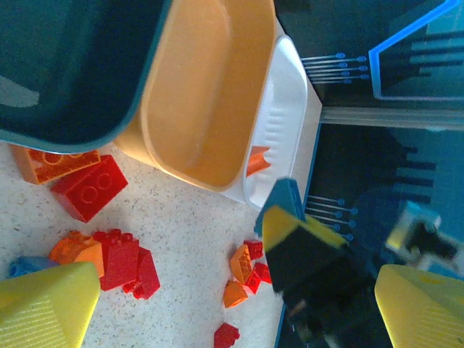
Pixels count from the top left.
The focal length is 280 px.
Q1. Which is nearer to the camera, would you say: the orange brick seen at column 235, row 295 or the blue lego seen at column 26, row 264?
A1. The blue lego.

